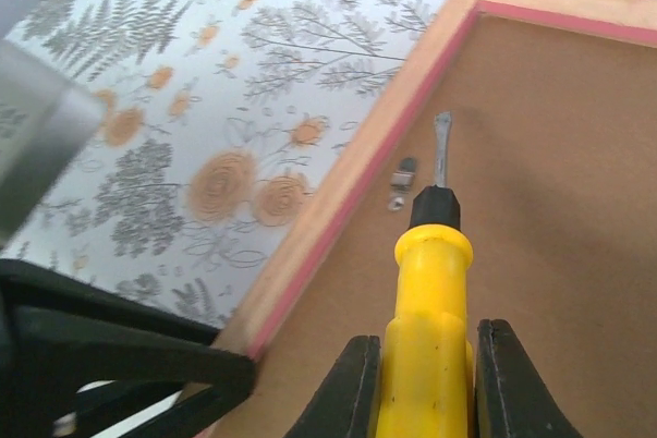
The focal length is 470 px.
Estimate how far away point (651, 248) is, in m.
0.148
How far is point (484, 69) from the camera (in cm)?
20.3
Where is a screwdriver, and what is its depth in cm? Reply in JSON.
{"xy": [425, 384], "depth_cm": 8.3}
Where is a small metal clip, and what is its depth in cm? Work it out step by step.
Pixel: (403, 177)
Edges: (390, 210), (411, 156)
Span in the image = sqrt((411 - 390)^2 + (210 - 156)^2) = 58 px
Real span: about 2.4 cm
Depth = focal length * real span / span in the image = 470 * 2.4 / 58 = 19.4 cm
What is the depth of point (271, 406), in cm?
16.8
